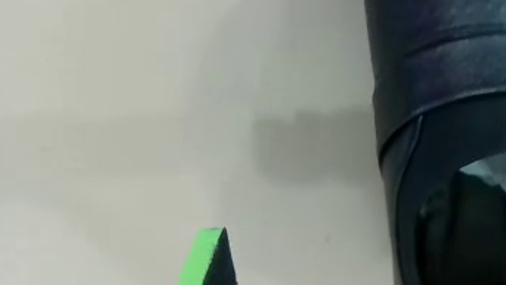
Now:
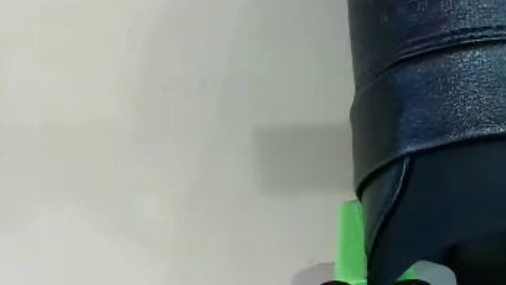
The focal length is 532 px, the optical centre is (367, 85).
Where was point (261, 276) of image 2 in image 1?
[283, 263]
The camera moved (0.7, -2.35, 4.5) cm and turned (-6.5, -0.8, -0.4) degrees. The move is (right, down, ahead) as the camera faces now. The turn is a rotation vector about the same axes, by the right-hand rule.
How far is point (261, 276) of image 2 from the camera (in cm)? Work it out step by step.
Match in image 1: (283, 263)
Lens distortion: too large to triangulate
Estimated depth ≈ 21.7 cm
